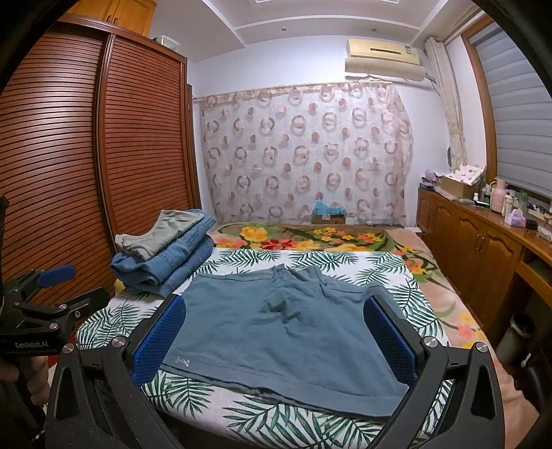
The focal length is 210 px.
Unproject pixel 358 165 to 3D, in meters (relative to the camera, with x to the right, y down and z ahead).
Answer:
(0.794, -0.681, 1.873)

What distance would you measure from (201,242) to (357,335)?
0.459 meters

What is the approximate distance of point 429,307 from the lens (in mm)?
290

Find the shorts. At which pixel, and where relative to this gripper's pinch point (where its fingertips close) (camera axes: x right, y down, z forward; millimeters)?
[283, 331], offset (11, 100, 162)

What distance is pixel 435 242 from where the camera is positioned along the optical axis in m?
1.503

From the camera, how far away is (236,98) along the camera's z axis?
6.282ft

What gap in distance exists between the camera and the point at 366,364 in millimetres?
212

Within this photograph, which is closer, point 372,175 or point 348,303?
point 348,303

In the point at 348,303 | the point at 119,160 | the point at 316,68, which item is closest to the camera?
the point at 348,303

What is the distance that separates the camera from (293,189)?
2.099 meters

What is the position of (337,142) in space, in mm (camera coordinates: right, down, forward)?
(590, -893, 1860)

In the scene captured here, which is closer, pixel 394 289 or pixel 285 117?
pixel 394 289

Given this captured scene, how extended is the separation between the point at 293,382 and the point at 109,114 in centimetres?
115.9

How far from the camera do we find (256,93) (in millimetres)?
1854

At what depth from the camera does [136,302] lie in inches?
14.39

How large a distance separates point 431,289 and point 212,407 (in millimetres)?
832

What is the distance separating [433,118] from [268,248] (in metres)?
2.094

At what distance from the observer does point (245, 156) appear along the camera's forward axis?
6.902 feet
